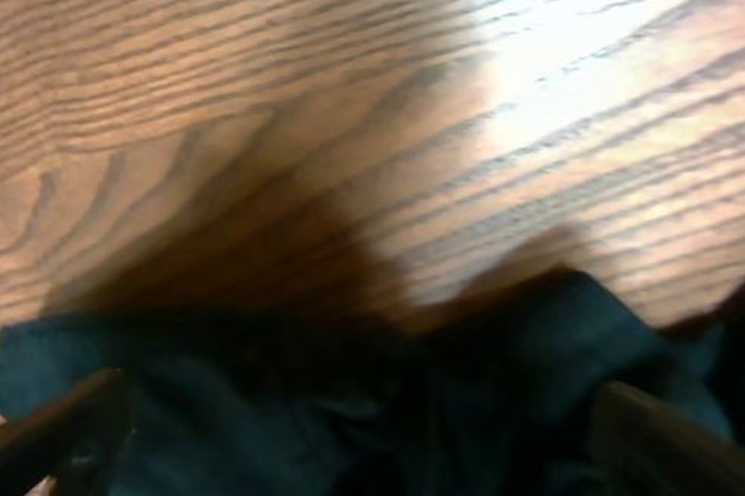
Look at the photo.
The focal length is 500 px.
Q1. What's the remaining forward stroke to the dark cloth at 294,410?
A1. 0.06 m

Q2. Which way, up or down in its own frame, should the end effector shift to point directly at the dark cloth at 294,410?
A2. down

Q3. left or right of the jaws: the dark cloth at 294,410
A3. left

